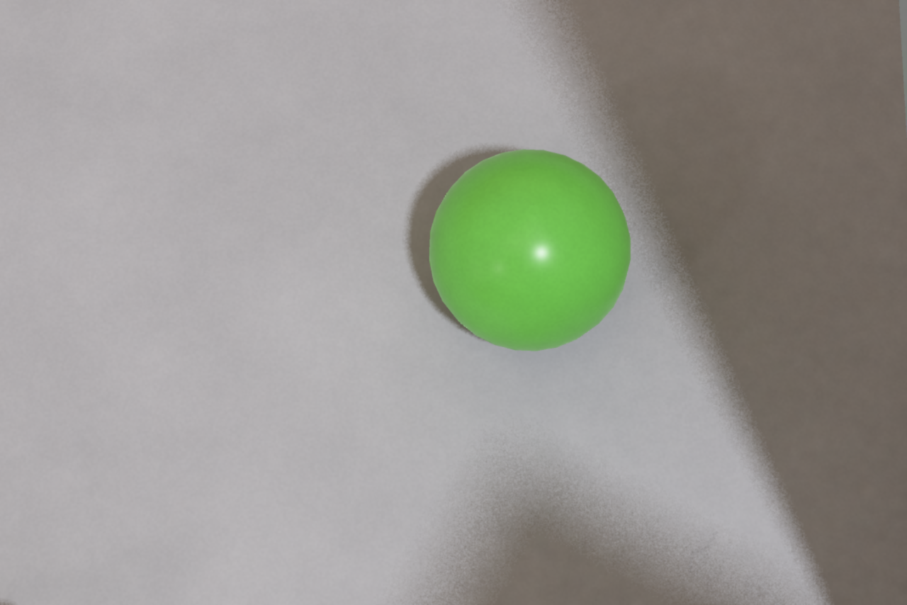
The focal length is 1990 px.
Input: Camera distance of the ball at column 529, row 249? Roughly is fine.
Output: 374 millimetres.
Input: How far is it from the spot at pixel column 550, row 252 over to the ball at column 529, row 249? Roughly is fine.
Output: 4 millimetres.
Input: Find the distance between the spot at pixel column 550, row 252 and the camera. Roughly is fine.
Output: 374 millimetres.
Input: How far off is the spot at pixel column 462, row 275 from whoever took this picture? Roughly is fine.
Output: 380 millimetres.
Input: Need depth of the spot at pixel column 543, row 153 from the camera. Roughly is fine.
Output: 387 millimetres.
Input: Tell me the distance between the camera and the spot at pixel column 596, row 258. Roughly is fine.
Output: 378 millimetres.
